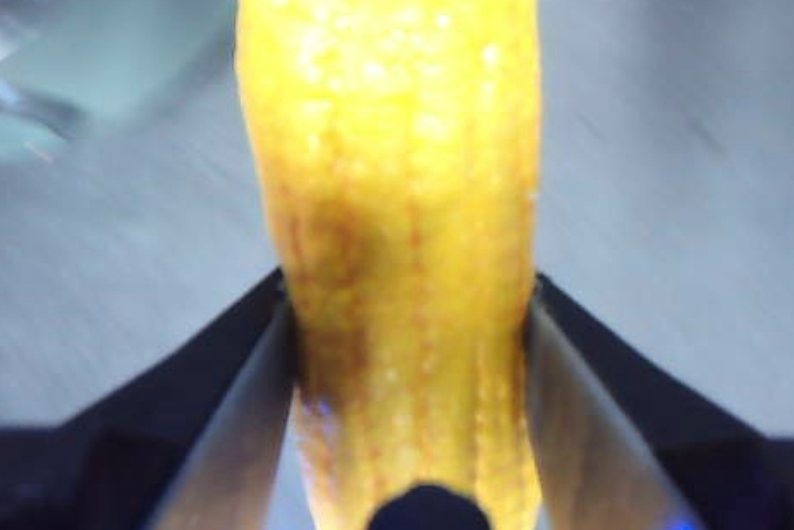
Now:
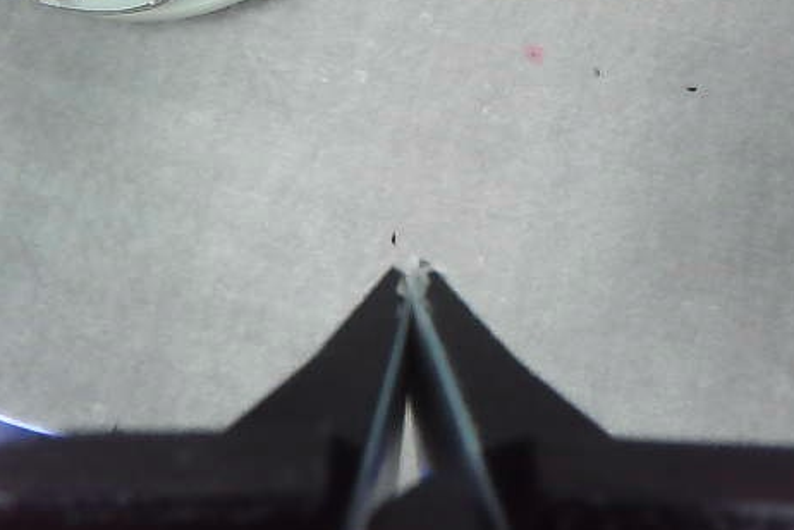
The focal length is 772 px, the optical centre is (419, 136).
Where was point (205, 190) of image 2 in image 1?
[171, 319]
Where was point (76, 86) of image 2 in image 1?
[14, 212]
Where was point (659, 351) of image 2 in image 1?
hidden
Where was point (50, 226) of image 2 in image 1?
[16, 375]
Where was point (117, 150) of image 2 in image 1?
[71, 282]
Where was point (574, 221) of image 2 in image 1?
hidden
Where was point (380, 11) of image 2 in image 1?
hidden
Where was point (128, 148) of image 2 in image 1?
[81, 279]
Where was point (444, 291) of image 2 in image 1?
on the gripper
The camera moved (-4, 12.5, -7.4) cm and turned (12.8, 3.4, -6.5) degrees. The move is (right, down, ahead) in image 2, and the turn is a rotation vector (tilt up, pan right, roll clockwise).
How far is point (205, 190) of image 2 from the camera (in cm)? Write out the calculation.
In image 1: (171, 319)
Lens distortion: small
With the camera's turn undone = (171, 319) rotated by (-12.8, -3.4, 6.5) degrees = (65, 485)
Parallax in y = 485 - 190 = 295 px
Pixels from centre = 485 - 136 = 349 px
Depth = (focal length * move down - pixels from centre * move ahead) / parallax = (772 * 12.5 - 349 * (-7.4)) / 295 = (9650 - (-2582.6)) / 295 = 12232.6 / 295 = 41.5 cm
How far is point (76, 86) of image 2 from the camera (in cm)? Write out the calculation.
In image 1: (14, 212)
Lens distortion: small
With the camera's turn undone = (14, 212) rotated by (-12.8, -3.4, 6.5) degrees = (-82, 345)
Parallax in y = 345 - 86 = 259 px
Pixels from centre = 345 - 136 = 209 px
Depth = (focal length * move down - pixels from centre * move ahead) / parallax = (772 * 12.5 - 209 * (-7.4)) / 259 = (9650 - (-1546.6)) / 259 = 11196.6 / 259 = 43.2 cm
